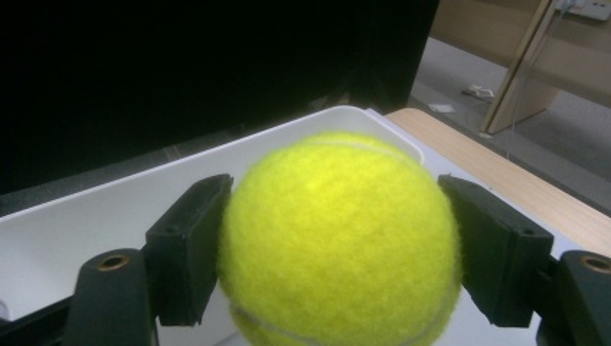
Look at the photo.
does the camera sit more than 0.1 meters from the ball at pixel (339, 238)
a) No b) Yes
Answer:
a) No
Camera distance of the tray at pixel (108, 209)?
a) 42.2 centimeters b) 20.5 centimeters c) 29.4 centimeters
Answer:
b) 20.5 centimeters
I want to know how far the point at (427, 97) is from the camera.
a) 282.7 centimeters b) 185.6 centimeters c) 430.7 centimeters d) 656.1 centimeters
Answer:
b) 185.6 centimeters
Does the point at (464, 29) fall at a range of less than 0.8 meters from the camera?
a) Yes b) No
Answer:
b) No
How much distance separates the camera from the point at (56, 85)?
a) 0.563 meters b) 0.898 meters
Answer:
b) 0.898 meters
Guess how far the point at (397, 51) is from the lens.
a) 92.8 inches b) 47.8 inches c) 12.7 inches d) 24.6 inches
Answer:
b) 47.8 inches
